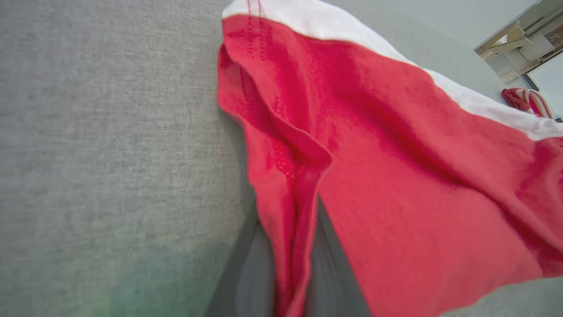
Please give distance of pixel (270, 133) from pixel (74, 60).
A: 0.08 m
B: 0.04 m

A

I want to know how far pixel (75, 20) is from the camera.
A: 0.09 m
B: 0.24 m
C: 0.15 m
D: 0.40 m

A

Is pixel (257, 164) less than 0.17 m from the camera?
A: No
B: Yes

B

Quick one: how much further out is pixel (504, 33) than pixel (362, 206)?
A: 0.79 m
B: 1.30 m
C: 0.47 m

A

Does pixel (74, 60) appear deeper in the image than pixel (396, 182)?
A: Yes
B: No

B

Distance of pixel (270, 133) from the lens?
A: 0.20 m
B: 0.09 m

B

